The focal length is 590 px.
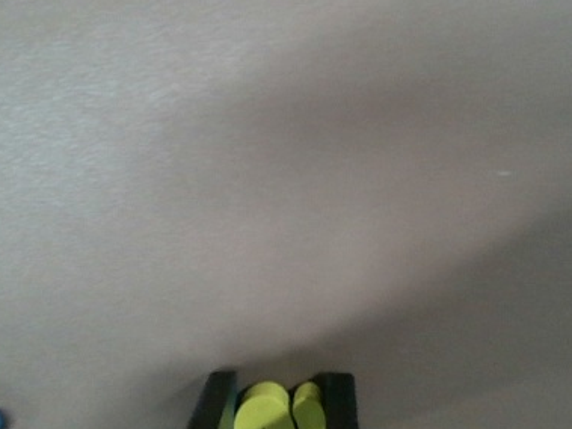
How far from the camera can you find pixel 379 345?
158 millimetres

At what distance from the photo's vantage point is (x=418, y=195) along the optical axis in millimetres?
149

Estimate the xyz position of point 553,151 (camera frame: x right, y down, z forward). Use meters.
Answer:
(0.069, -0.016, 0.145)

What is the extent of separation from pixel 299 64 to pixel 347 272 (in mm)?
55

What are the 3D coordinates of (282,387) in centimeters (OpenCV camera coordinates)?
(-0.1, 4.7, 16.1)

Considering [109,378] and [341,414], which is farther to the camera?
[109,378]

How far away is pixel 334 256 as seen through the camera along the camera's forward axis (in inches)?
6.05

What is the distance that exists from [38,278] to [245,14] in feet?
0.288

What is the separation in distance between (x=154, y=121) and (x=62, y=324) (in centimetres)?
6.0

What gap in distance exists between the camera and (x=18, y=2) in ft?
0.478

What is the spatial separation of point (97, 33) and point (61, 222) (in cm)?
4.9

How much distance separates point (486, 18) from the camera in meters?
0.140

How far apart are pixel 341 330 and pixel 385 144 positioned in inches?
2.01

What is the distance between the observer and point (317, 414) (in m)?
0.153

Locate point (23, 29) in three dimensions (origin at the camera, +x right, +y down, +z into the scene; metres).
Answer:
(-0.065, -0.046, 0.147)

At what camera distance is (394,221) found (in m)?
0.151

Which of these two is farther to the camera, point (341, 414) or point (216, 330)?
point (216, 330)

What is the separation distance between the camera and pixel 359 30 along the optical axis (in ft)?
0.467

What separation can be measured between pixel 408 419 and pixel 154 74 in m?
0.114

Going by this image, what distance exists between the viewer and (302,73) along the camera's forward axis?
0.145 metres
